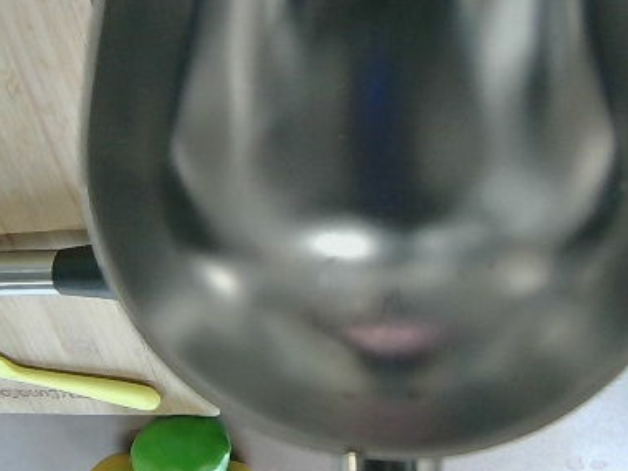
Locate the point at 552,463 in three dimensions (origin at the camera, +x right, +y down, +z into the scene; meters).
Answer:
(0.161, 0.153, 0.529)

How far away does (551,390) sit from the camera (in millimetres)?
121

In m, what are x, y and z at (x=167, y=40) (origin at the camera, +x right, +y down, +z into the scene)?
(-0.023, -0.031, 0.121)

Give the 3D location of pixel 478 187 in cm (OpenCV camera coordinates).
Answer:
(2.8, -0.8, 13.1)

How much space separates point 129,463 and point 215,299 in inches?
18.63

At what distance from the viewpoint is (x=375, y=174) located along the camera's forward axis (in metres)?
0.13

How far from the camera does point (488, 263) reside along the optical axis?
12.5 centimetres

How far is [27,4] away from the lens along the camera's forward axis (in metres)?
0.33

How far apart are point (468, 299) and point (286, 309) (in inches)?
1.15

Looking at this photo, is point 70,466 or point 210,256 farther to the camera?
point 70,466

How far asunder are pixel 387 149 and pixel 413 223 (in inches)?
0.53

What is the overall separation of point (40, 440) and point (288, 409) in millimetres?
529

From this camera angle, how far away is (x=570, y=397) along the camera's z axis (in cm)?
12.7

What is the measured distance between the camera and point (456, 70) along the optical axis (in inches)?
5.10

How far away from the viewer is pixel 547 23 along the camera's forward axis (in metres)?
0.13

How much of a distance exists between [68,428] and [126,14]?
0.51 m

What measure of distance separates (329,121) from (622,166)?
0.05m

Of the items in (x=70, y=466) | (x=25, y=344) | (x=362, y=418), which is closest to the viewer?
(x=362, y=418)

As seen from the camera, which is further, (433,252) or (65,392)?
(65,392)

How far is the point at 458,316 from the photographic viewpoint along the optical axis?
0.12m

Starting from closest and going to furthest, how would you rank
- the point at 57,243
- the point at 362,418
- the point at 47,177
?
the point at 362,418, the point at 47,177, the point at 57,243

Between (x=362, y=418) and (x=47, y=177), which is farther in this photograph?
(x=47, y=177)

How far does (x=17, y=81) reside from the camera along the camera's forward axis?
35.3 centimetres
